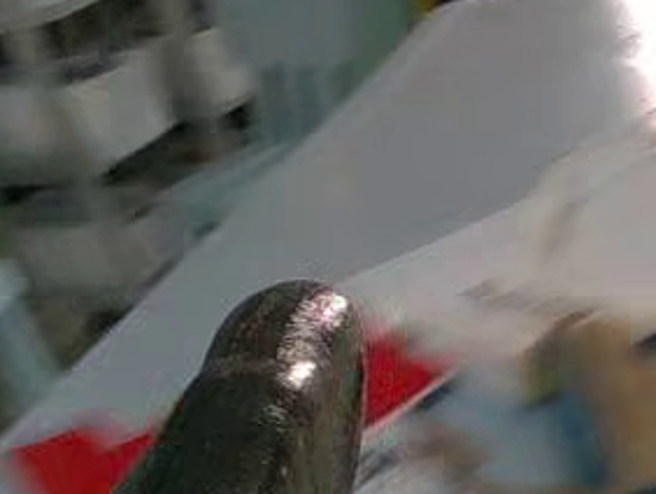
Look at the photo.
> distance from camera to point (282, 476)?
About 7.0 cm.
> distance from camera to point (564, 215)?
About 34.4 cm.
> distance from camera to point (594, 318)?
About 23.7 cm.
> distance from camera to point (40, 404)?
About 33.6 cm.
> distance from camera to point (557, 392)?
About 23.7 cm.
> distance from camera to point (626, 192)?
About 34.5 cm.
